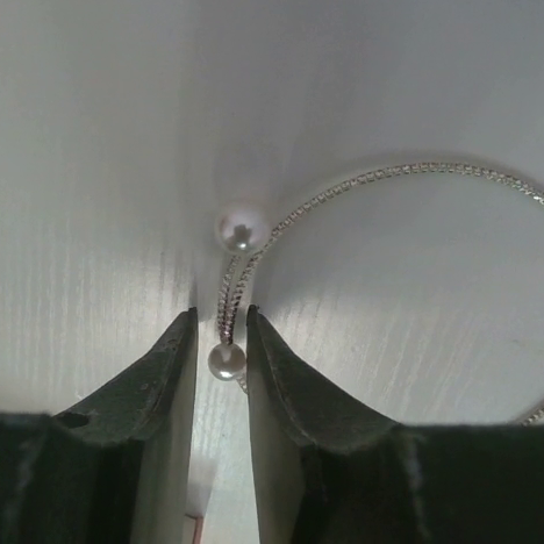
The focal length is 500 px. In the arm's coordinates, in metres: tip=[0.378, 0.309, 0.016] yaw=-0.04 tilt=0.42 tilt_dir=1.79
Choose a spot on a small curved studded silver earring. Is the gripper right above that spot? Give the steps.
Small curved studded silver earring: pixel (248, 235)
Spot straight below the gripper: (222, 313)
Gap right in the image ≈ 0.007 m
Gap up in the image ≈ 0.026 m
Image right, in the arm's axes = (cos(yaw), sin(yaw)) = (cos(-0.04), sin(-0.04)) = (0.999, -0.040)
Image up, in the arm's axes = (-sin(yaw), cos(yaw)) = (0.040, 0.999)
Move = gap right · image right + gap up · image up = 0.007 · (0.999, -0.040) + 0.026 · (0.040, 0.999) = (0.008, 0.026) m
Goal = tip + move = (0.378, 0.309) + (0.008, 0.026) = (0.386, 0.335) m
Length of the move = √(0.008² + 0.026²) = 0.027 m
Lined up (within 0.02 m)? 0.027 ≥ 0.02, so no
